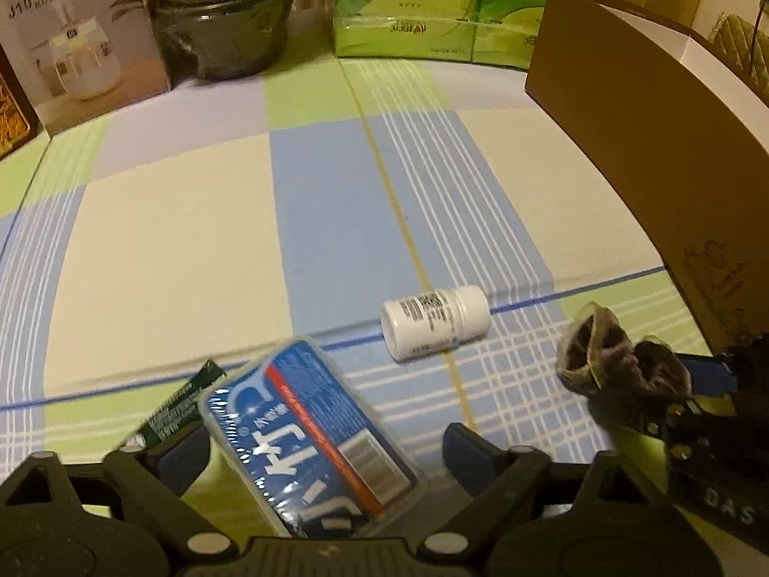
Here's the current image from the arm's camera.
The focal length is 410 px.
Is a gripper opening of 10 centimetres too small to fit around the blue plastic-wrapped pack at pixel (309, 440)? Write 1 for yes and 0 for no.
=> 0
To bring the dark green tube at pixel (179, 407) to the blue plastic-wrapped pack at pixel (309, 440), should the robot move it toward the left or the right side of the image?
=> Right
